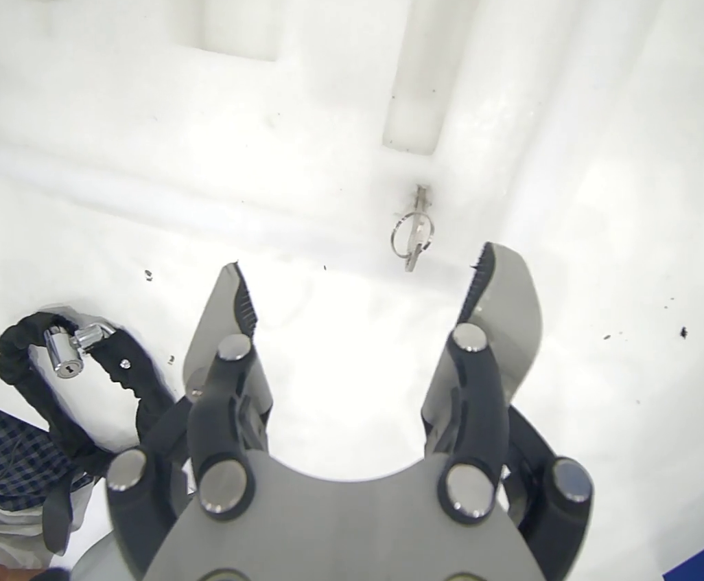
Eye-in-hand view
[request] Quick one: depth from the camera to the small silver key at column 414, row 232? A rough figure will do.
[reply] ~6 inches
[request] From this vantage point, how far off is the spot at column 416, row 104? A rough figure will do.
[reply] ~5 inches
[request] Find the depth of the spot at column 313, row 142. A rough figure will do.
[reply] ~5 inches
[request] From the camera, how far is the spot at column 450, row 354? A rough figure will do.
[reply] ~3 inches
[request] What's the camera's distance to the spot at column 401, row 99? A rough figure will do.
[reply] ~5 inches
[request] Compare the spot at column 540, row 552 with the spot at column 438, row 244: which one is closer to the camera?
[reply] the spot at column 540, row 552
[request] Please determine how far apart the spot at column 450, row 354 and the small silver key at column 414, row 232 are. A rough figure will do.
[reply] ~3 inches
